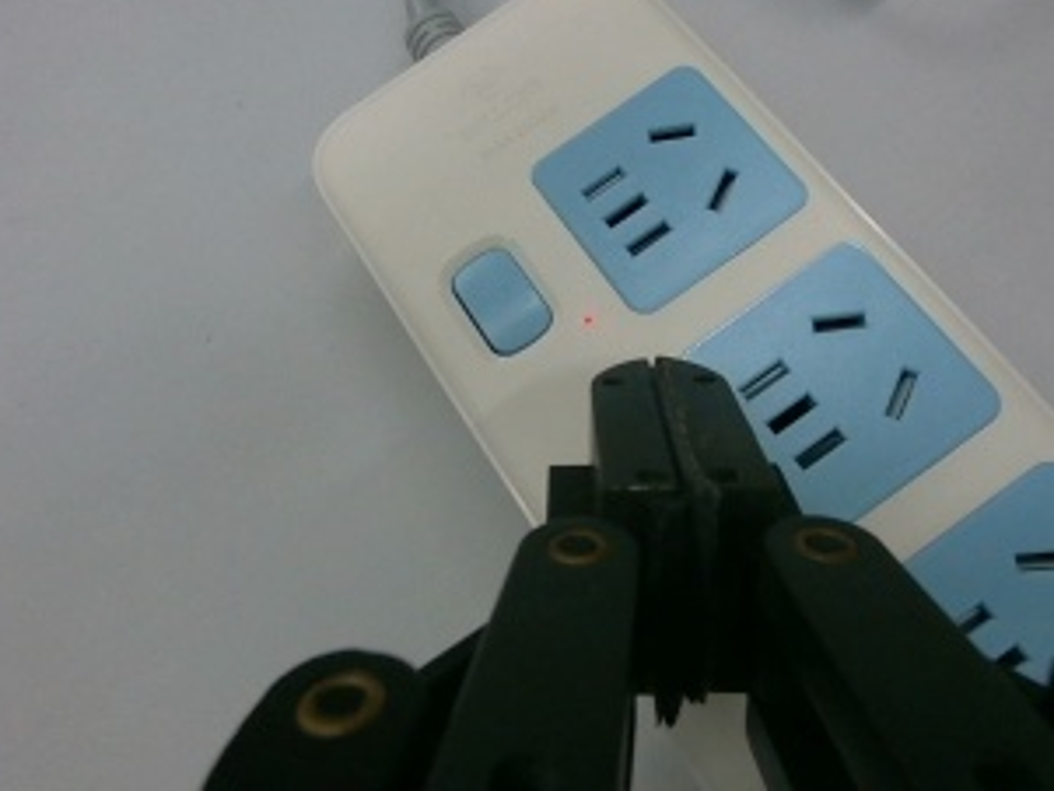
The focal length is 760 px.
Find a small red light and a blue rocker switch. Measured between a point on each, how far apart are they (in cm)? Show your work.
Small red light: at (586, 320), depth ≈ 12.0 cm
Blue rocker switch: at (498, 302), depth ≈ 12.4 cm
Difference across the image ≈ 1.5 cm
Depth difference = 12.4 - 12.0 = 0.4 cm
Total distance = √(difference across the image² + depth difference²) = √(1.5² + 0.4²) = 1.6 cm
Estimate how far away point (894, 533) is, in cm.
10.4
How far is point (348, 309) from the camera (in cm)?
15.9
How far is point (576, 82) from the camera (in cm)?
13.3
